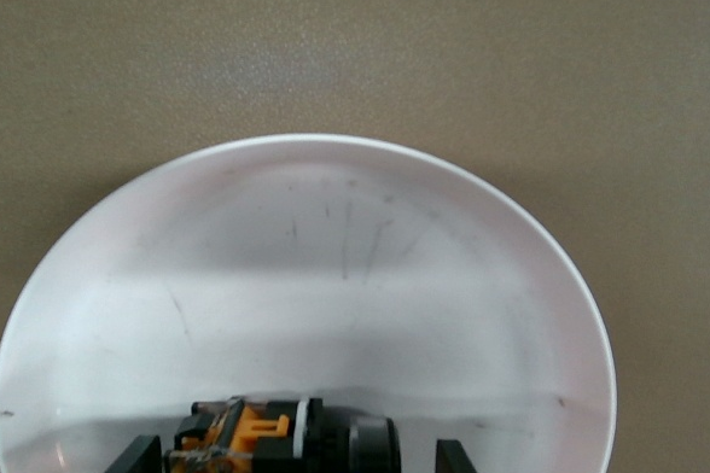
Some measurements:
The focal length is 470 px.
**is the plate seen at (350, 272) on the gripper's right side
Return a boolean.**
true

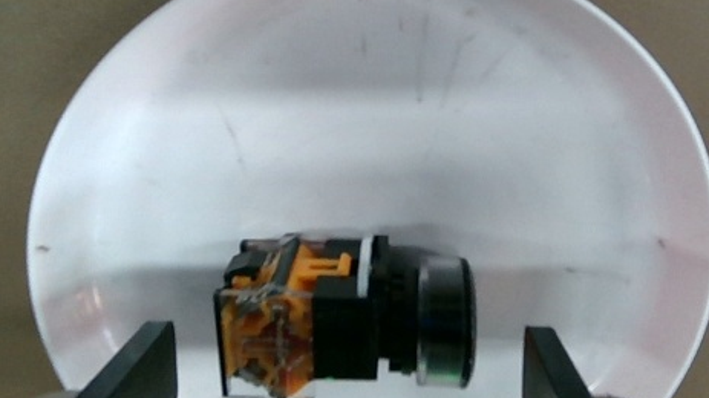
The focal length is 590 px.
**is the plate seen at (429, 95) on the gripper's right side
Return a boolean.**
true

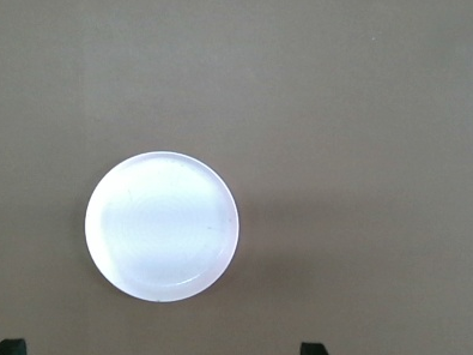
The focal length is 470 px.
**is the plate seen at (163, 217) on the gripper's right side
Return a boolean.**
false

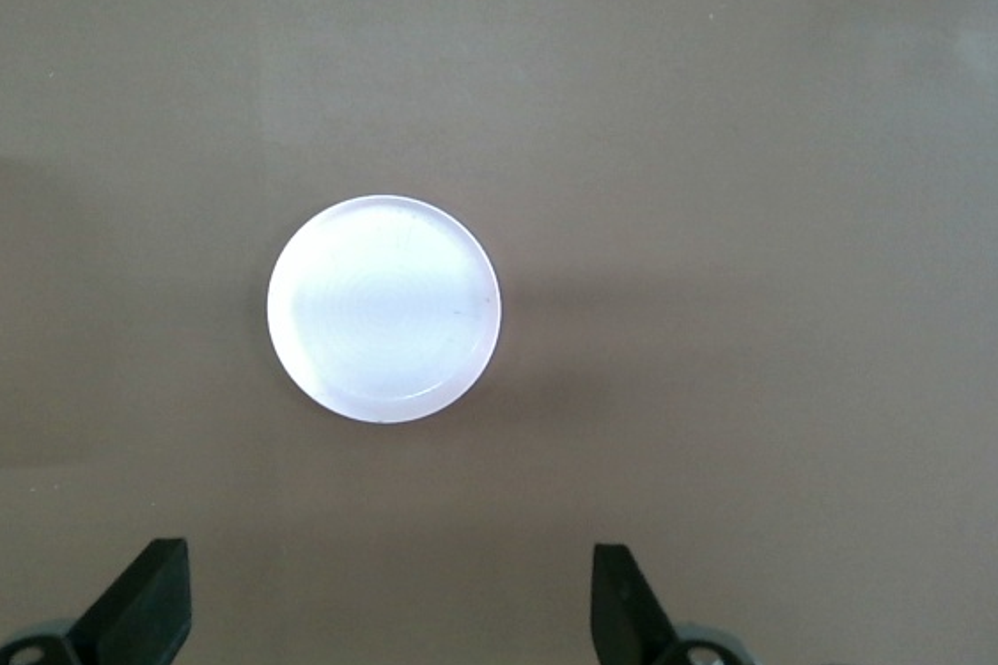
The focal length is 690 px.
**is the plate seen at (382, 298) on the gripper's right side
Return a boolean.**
false

